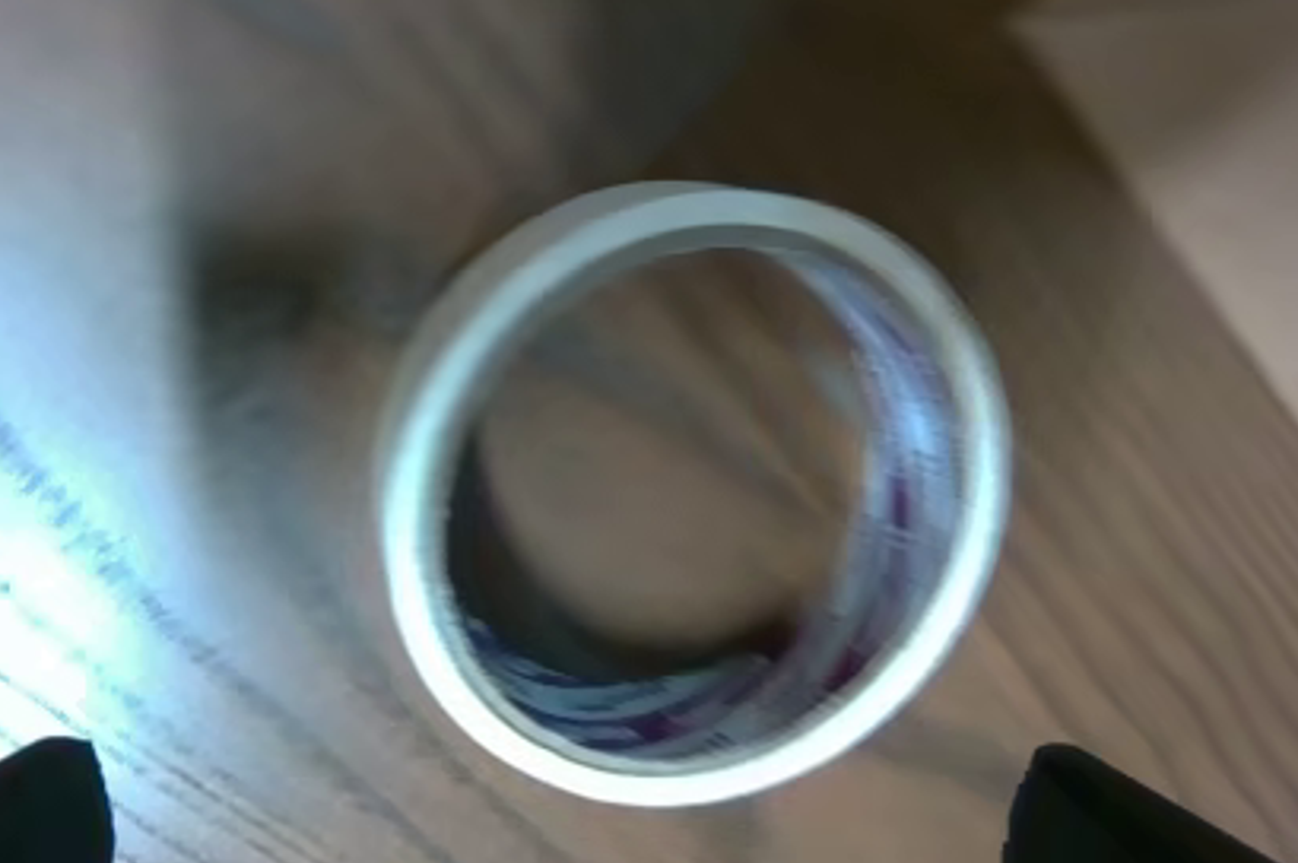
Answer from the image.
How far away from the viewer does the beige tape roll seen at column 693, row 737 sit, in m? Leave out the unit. 0.161
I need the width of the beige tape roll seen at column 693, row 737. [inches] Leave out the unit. 3.5
